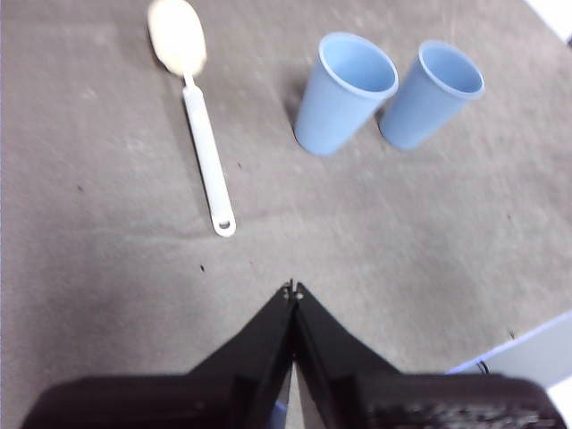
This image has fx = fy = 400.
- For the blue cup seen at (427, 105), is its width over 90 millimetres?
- no
